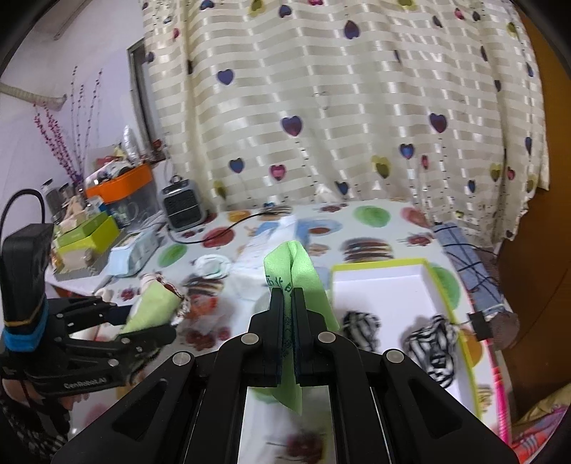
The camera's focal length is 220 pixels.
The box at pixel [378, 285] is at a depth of 0.303 m.
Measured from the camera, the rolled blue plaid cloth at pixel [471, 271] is 0.461 m away.
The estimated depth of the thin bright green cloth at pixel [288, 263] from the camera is 0.129 m.
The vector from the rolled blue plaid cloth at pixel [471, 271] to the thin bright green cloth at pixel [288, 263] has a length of 0.643 m.
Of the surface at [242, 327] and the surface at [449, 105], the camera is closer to the surface at [242, 327].
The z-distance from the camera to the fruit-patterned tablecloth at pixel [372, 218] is 0.463 m.
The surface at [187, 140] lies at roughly 0.552 m from the camera.
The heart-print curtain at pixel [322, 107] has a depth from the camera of 0.497 m.
